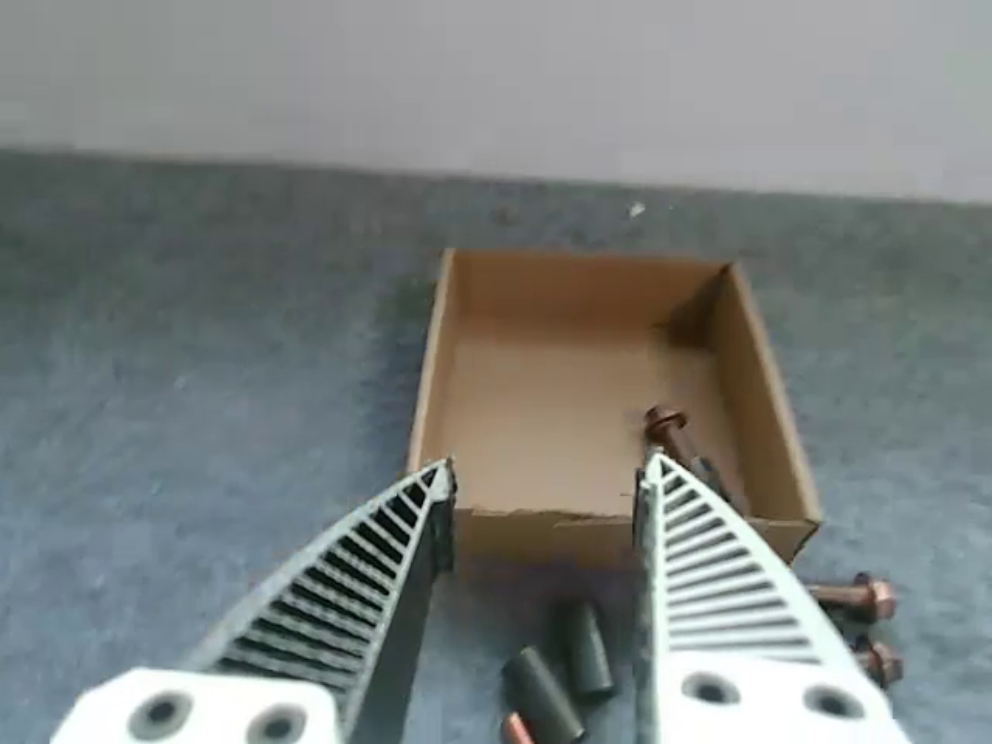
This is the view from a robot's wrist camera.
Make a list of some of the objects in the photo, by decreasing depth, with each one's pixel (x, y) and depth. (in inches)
- cardboard box: [541, 372]; 14.4 in
- brown metal bolt: [664, 425]; 12.8 in
- brown metal bolt: [868, 599]; 10.6 in
- dark green cylinder: [585, 651]; 10.2 in
- brown metal bolt: [879, 661]; 10.0 in
- dark green cylinder: [532, 690]; 9.7 in

